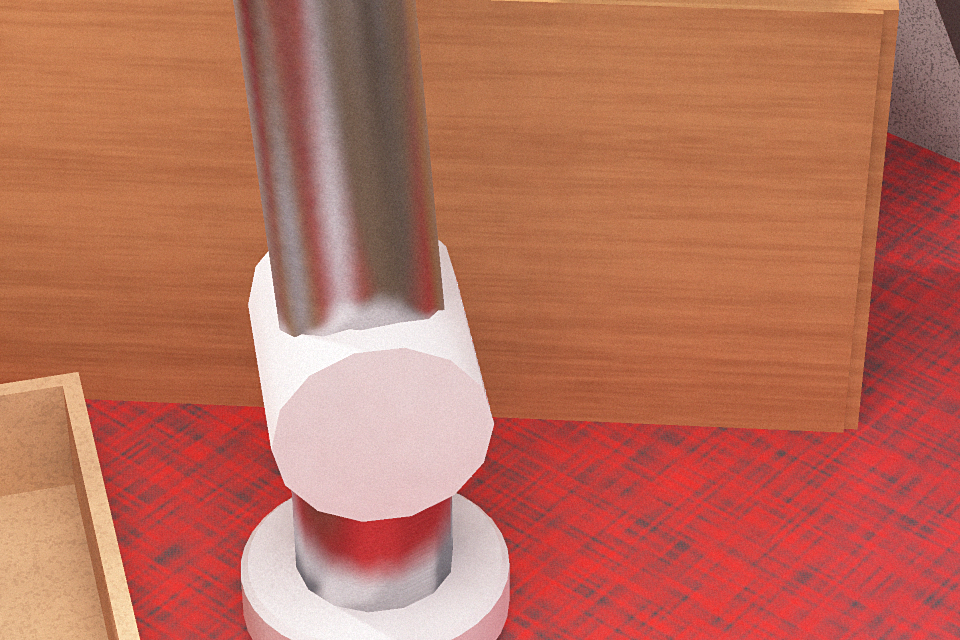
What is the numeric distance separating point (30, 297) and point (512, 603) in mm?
339

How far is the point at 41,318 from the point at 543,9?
364 mm

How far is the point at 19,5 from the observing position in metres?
1.51

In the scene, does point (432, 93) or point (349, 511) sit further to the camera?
point (432, 93)

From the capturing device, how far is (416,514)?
1.45m

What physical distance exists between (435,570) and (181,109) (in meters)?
0.29

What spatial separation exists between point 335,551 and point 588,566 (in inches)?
6.61

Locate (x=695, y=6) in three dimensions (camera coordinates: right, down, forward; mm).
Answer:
(113, -165, 1484)

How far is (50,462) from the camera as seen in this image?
1.60 metres

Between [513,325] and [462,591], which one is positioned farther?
[513,325]

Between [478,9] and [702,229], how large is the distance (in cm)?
18.5

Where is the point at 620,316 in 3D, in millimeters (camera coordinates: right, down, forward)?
(80, -2, 1610)

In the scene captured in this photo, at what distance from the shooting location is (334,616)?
1.48 meters

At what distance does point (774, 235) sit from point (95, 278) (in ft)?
1.27

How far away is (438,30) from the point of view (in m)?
1.50

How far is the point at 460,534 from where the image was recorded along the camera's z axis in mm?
1528

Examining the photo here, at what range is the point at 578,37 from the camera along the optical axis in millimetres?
1500

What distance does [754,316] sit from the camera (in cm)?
160.3

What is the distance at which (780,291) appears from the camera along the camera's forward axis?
1.59 m

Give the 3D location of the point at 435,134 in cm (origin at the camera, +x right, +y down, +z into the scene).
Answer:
(-2.4, -10.1, 154.4)

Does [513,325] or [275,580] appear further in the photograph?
[513,325]
